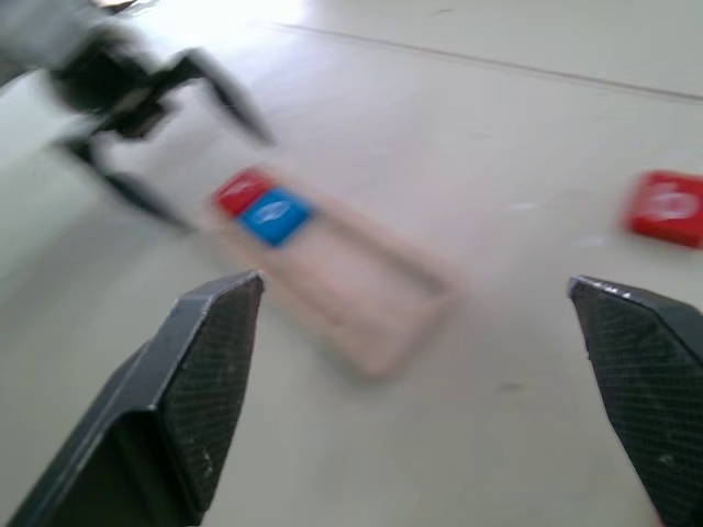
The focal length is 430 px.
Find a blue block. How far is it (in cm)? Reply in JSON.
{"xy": [277, 214], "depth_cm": 23.6}
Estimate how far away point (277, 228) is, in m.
0.23
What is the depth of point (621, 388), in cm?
8.2
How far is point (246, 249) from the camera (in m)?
0.23
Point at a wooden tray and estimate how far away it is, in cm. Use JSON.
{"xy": [365, 290], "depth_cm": 19.8}
